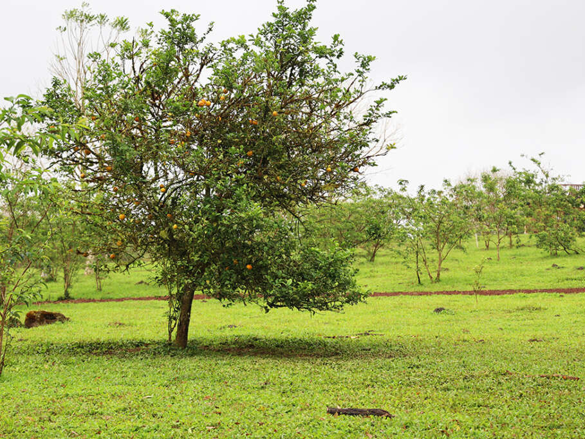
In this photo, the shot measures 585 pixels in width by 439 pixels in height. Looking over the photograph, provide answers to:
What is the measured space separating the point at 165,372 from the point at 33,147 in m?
7.27

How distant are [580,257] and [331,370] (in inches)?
1135

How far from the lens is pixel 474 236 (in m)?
49.4

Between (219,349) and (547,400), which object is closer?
(547,400)

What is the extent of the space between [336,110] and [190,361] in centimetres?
639

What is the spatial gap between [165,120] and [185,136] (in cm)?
60

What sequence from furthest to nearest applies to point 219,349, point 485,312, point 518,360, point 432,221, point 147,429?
point 432,221 > point 485,312 > point 219,349 > point 518,360 > point 147,429

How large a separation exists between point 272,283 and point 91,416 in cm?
414

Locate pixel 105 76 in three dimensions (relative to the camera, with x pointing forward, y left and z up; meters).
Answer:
(10.70, 3.87, 2.97)

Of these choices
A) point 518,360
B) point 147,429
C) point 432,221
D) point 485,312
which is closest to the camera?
point 147,429

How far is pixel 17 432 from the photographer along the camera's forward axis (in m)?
6.64

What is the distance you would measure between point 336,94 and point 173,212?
14.4ft

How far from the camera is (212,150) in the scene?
37.4 feet

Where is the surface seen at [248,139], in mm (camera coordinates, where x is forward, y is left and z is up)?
(11012, 950, 1716)

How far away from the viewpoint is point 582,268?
29.1m

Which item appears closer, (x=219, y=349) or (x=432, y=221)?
(x=219, y=349)

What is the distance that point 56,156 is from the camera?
11.0 m

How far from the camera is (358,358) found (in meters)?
11.5

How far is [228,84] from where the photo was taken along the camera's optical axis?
35.3 feet

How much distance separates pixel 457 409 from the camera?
7.62 m

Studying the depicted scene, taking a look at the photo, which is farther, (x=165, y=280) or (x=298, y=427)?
(x=165, y=280)

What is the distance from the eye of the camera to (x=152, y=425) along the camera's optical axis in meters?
6.85

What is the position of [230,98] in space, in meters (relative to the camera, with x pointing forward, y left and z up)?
(10.98, 1.33, 2.59)
